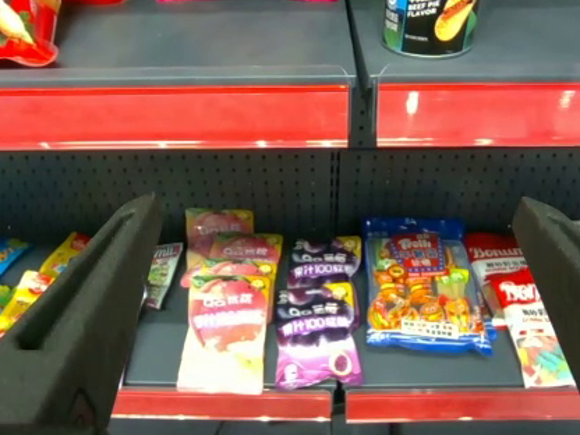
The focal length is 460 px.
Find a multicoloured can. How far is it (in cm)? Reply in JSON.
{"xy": [432, 9], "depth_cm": 30.0}
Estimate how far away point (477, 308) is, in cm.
63.1
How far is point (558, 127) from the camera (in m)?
0.293
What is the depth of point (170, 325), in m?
0.651
